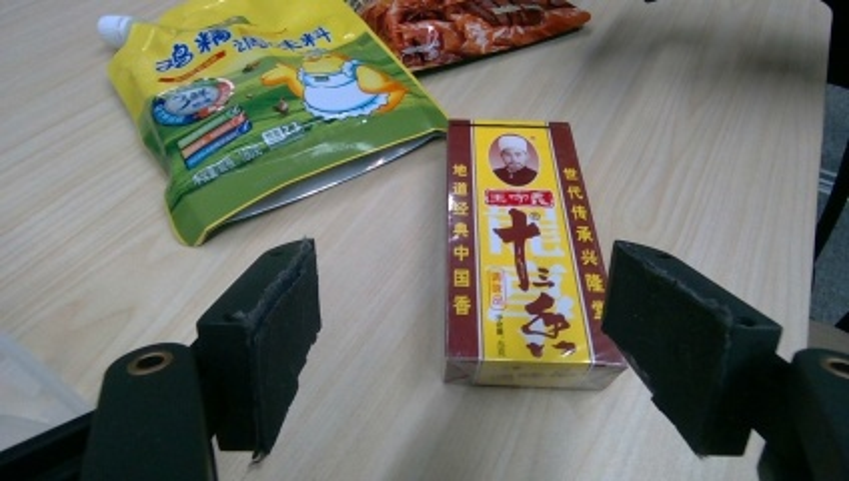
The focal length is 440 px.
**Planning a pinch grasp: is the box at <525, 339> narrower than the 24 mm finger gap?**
No

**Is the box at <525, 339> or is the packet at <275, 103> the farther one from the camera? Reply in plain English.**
the packet

